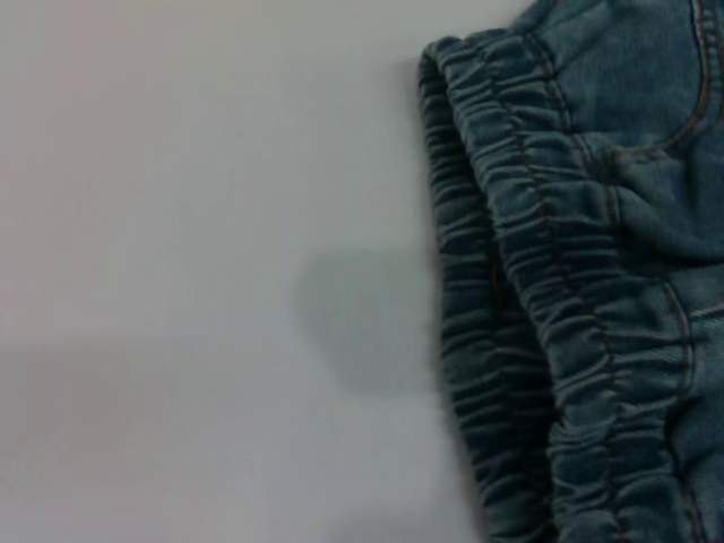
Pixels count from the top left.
[INFO] z offset the point at (385, 61) from the point at (420, 275): 3.8 cm
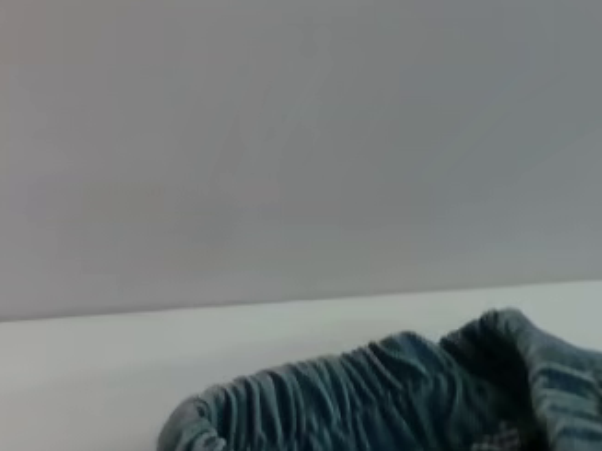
[INFO] z offset the point at (385, 293) from the point at (210, 76): 7.8 cm
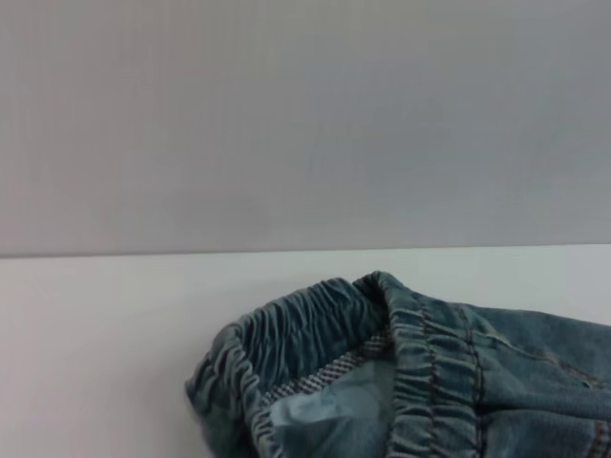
[INFO] z offset the point at (495, 260) from the point at (228, 190): 7.2 cm
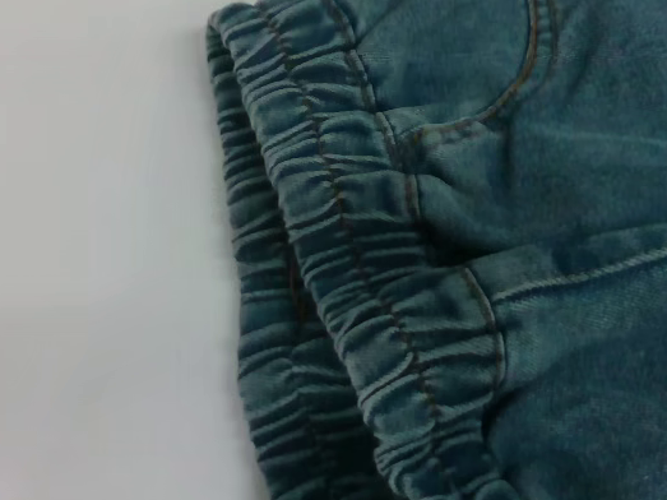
[INFO] z offset the point at (139, 12) from the point at (591, 301): 5.2 cm
